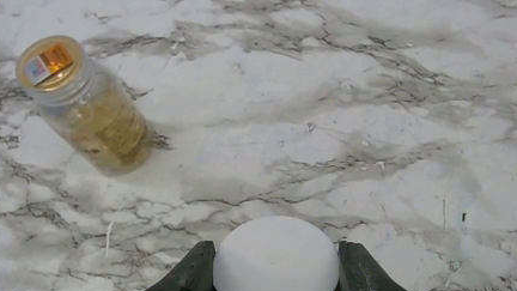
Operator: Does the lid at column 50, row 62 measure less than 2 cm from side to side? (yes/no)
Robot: no
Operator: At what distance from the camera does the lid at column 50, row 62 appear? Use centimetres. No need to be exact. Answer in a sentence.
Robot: The camera is 26 cm from the lid at column 50, row 62.
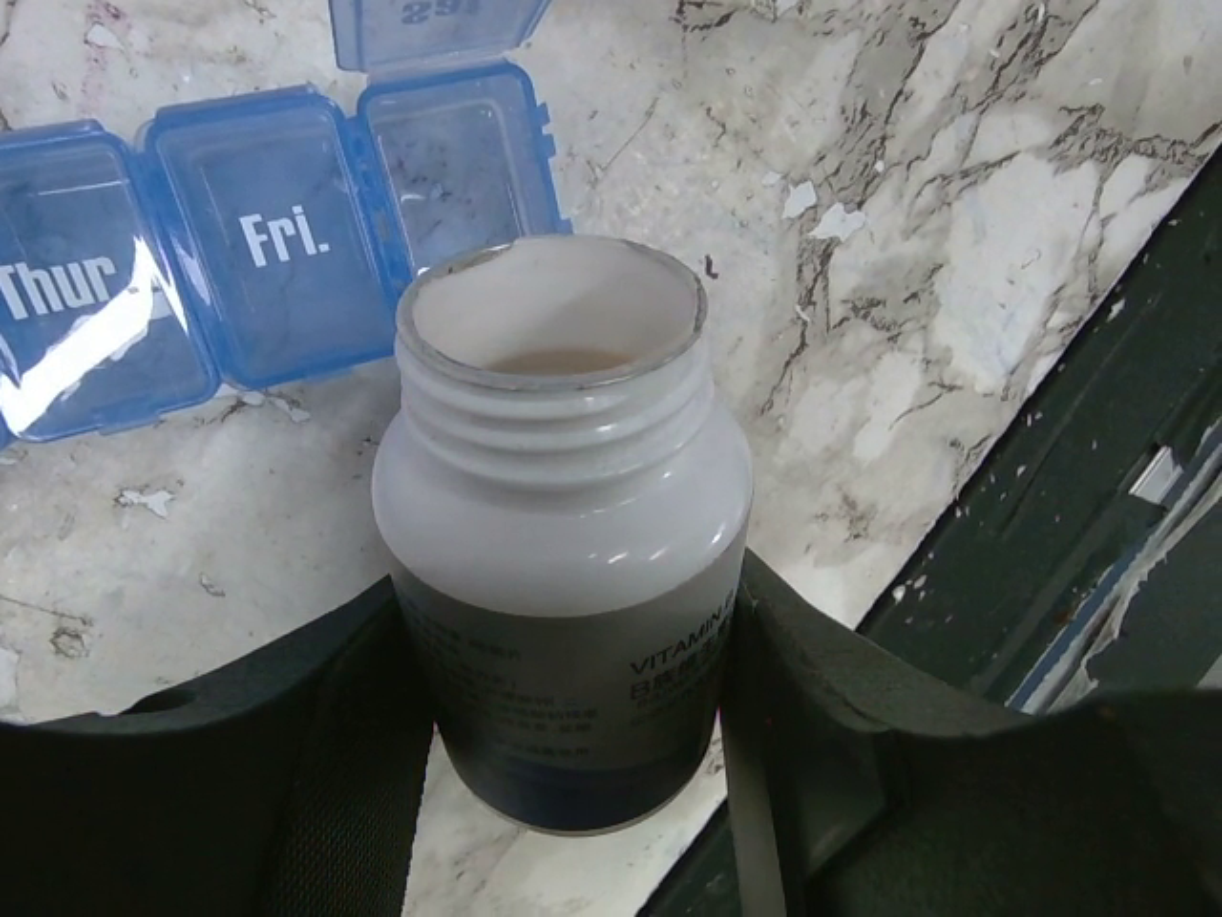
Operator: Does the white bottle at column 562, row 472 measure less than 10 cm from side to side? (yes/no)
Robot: yes
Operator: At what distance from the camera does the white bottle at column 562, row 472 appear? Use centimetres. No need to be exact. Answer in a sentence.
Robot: The camera is 8 cm from the white bottle at column 562, row 472.
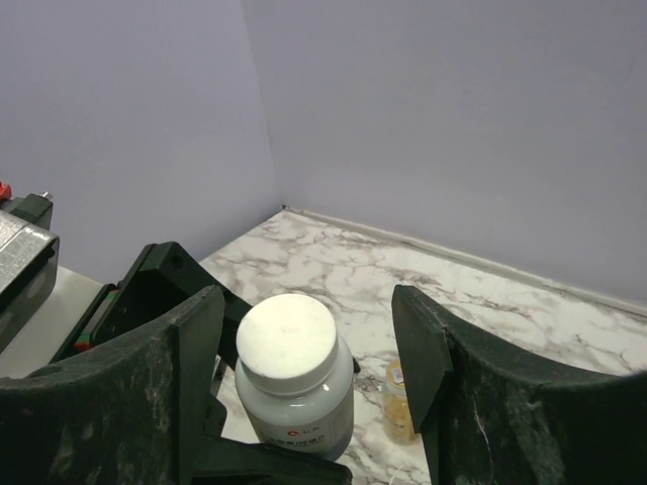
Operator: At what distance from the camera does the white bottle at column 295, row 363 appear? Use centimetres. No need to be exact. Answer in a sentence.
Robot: The camera is 14 cm from the white bottle at column 295, row 363.
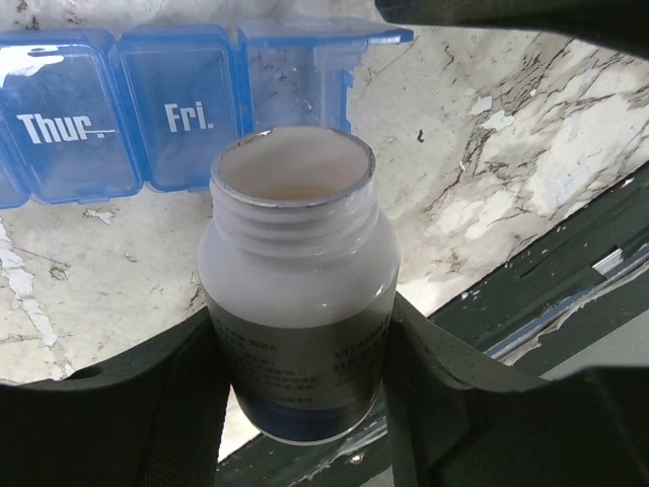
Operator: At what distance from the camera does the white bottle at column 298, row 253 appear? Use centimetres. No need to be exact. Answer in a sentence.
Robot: The camera is 8 cm from the white bottle at column 298, row 253.
